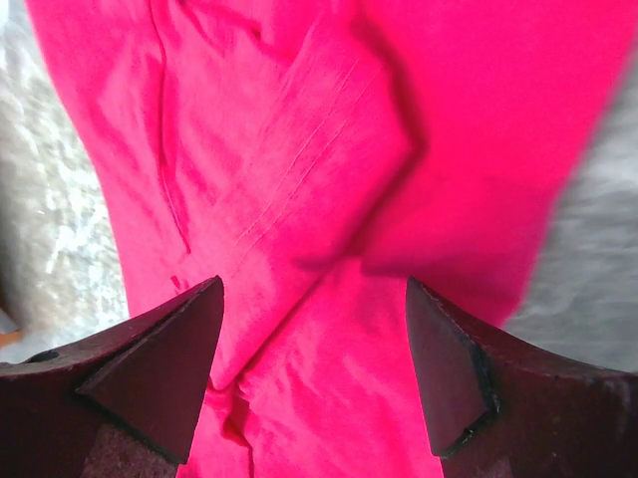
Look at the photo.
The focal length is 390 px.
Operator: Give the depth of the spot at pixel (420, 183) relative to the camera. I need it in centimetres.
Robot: 13.7 cm
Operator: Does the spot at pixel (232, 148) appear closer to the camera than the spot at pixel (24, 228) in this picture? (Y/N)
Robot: Y
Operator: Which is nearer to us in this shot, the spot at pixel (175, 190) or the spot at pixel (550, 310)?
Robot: The spot at pixel (550, 310)
